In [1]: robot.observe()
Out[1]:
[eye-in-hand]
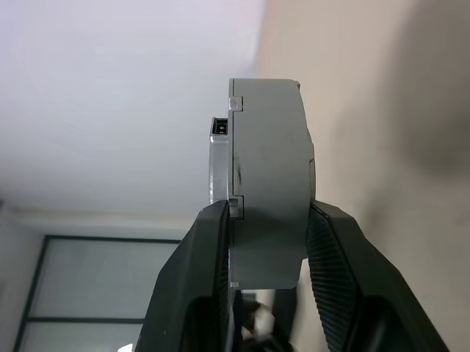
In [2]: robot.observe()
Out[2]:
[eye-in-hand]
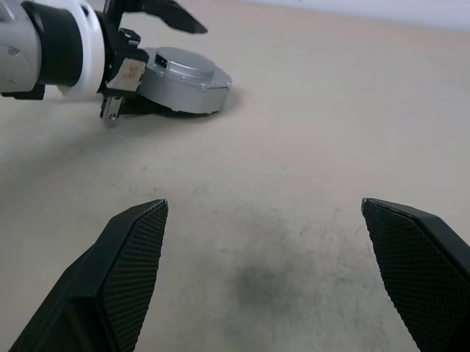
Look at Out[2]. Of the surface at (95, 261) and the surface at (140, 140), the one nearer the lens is the surface at (95, 261).
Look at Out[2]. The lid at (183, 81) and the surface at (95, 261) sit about 19 centimetres from each other.
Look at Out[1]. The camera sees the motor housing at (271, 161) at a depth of 9 centimetres.
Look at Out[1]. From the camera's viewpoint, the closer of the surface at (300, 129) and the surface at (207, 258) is the surface at (207, 258).
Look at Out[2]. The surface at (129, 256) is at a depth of 7 centimetres.
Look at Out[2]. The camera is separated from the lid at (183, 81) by 23 centimetres.
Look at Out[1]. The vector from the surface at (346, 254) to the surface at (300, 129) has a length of 4 centimetres.
